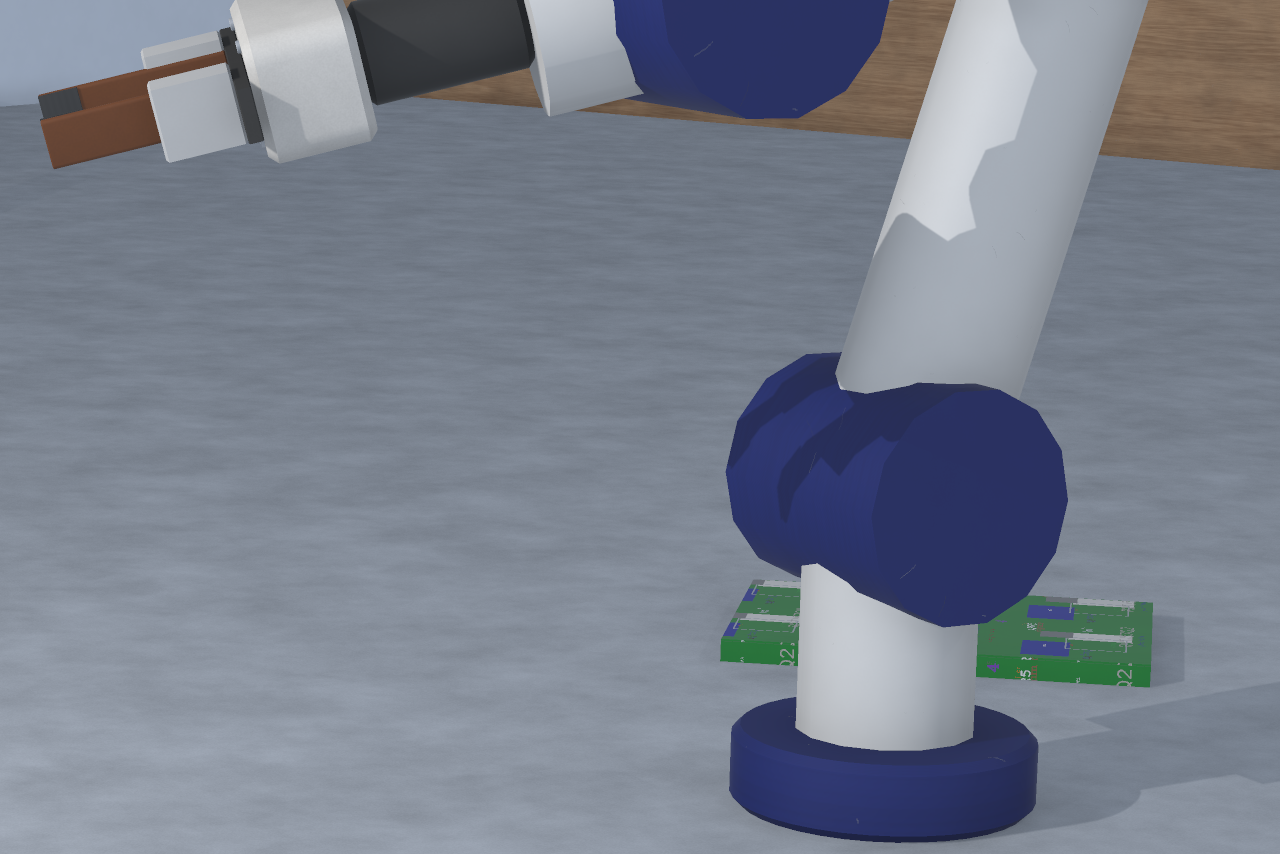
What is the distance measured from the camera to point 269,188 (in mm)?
4126

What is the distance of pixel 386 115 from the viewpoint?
505.7 cm

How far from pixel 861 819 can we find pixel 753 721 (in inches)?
3.53

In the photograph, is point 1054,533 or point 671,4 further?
point 1054,533

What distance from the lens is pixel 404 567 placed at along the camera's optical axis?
2.17 m

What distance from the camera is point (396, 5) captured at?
4.672 feet

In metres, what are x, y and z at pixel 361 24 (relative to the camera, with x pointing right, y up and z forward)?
(-0.107, 0.154, 1.420)

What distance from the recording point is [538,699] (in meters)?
1.86

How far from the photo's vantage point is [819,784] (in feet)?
5.34

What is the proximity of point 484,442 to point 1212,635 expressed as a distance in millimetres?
689

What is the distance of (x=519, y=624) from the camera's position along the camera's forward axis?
2030 millimetres

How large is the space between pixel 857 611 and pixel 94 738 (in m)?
0.38

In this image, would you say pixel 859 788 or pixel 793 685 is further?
pixel 793 685

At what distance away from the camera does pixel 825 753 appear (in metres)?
1.64

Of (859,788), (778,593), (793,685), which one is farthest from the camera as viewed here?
(778,593)

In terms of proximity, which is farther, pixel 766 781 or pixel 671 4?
pixel 766 781

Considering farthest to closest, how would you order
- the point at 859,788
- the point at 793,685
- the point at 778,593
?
the point at 778,593 > the point at 793,685 > the point at 859,788

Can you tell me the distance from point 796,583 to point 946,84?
1.675 ft

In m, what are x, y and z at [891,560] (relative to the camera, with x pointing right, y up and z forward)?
(0.109, -0.058, 1.603)

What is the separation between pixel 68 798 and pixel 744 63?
0.50 m

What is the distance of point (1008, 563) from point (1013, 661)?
307 mm

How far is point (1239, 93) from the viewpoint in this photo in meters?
4.68

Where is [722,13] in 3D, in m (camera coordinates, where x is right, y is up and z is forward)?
(0.031, 0.155, 1.391)
